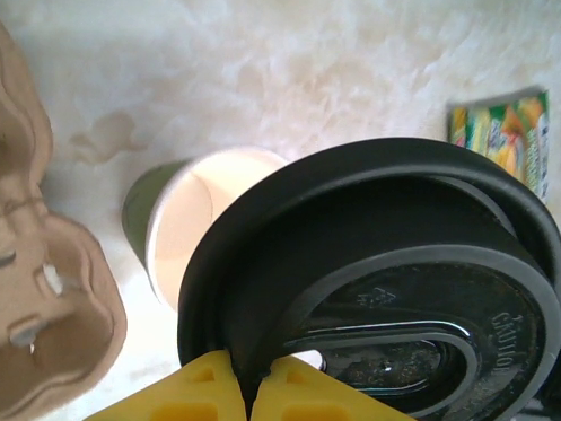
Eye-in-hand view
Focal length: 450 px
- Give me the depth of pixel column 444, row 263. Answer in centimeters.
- 8.2 cm.
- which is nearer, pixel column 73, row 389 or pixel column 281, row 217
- Pixel column 281, row 217.
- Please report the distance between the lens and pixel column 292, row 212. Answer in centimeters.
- 8.4 cm.
